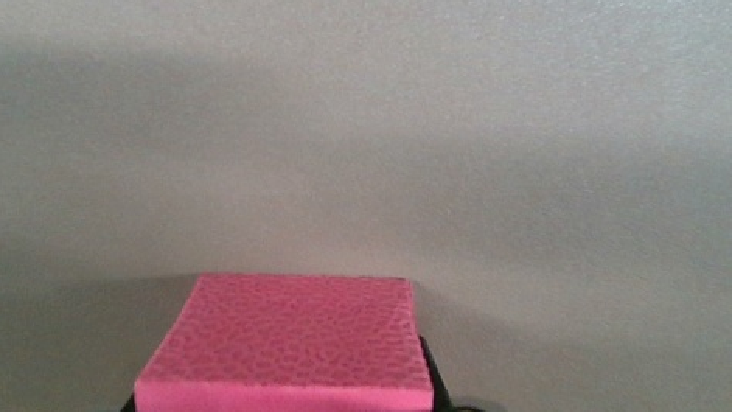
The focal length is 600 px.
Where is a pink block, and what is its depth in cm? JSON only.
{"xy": [283, 395], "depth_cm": 11.1}
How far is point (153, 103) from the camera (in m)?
0.163
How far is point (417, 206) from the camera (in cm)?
16.8
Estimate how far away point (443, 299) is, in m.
0.173
